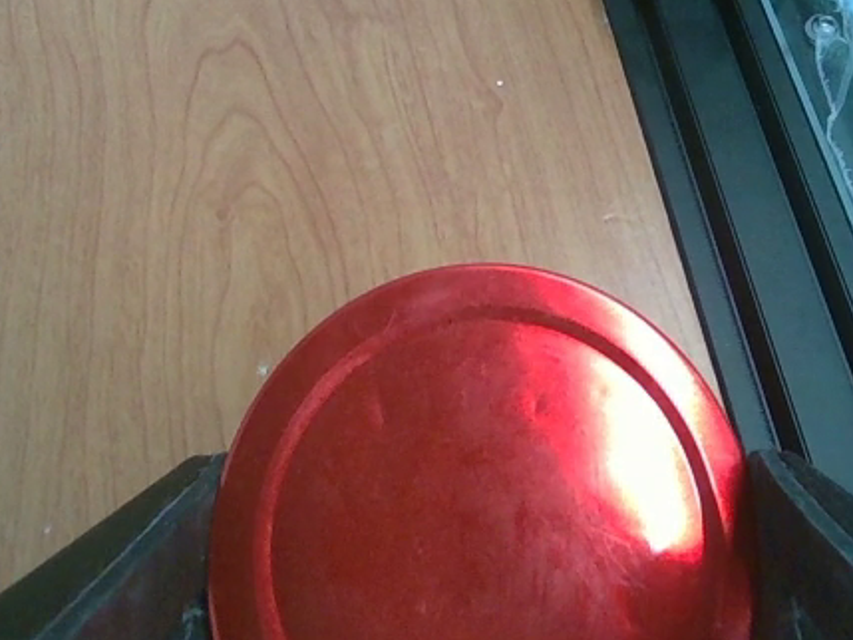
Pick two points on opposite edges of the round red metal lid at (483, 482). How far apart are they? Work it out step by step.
True span ≈ 5.8 cm
Edge pixels: (223, 482), (742, 482)
Apparent span = 742 − 223 = 519 px
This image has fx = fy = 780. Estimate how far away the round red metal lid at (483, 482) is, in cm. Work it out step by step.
Depth = focal length × true span / apparent span = 780 × 5.8 / 519 = 8.7 cm
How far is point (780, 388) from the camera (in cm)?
23.0
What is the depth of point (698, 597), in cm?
8.3
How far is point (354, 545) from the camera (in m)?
0.082
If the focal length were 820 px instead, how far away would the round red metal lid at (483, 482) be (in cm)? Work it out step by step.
Depth = focal length × true span / apparent span = 820 × 5.8 / 519 = 9.2 cm
